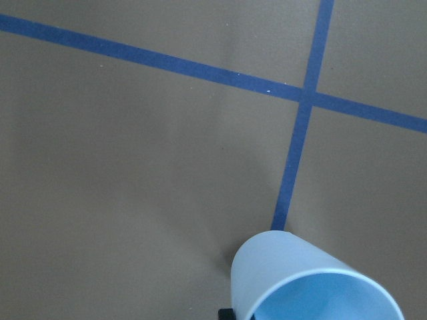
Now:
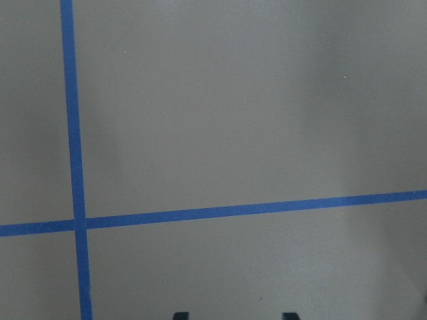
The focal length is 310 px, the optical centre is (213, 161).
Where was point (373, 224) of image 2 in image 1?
[157, 103]
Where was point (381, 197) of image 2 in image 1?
[180, 64]
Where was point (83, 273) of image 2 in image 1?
out of view
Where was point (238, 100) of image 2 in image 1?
out of view
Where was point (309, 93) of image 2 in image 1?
out of view
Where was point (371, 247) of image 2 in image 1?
[144, 138]
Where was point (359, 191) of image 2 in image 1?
[143, 41]
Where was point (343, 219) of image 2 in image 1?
[105, 77]
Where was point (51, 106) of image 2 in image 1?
out of view
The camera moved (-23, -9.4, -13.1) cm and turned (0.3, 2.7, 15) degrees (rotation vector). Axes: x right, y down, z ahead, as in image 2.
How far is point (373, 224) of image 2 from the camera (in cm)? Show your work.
In image 1: (157, 103)
Lens distortion: small
With the camera's turn undone = (157, 103) rotated by (-0.3, -2.7, -15) degrees = (129, 123)
Parallax in x = 129 − 373 = -244 px
Pixels from centre = 129 − 213 = -84 px
Depth = (focal length × move right − pixels from centre × move ahead) / parallax = (310 × (-23) − (-84) × (-13.1)) / (-244) = (-7130 − 1100.4) / (-244) = -8230.4 / (-244) = 33.7 cm
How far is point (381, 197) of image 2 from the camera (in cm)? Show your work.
In image 1: (180, 64)
Lens distortion: small
With the camera's turn undone = (180, 64) rotated by (-0.3, -2.7, -15) degrees = (141, 79)
Parallax in x = 141 − 381 = -240 px
Pixels from centre = 141 − 213 = -72 px
Depth = (focal length × move right − pixels from centre × move ahead) / parallax = (310 × (-23) − (-72) × (-13.1)) / (-240) = (-7130 − 943.2) / (-240) = -8073.2 / (-240) = 33.6 cm
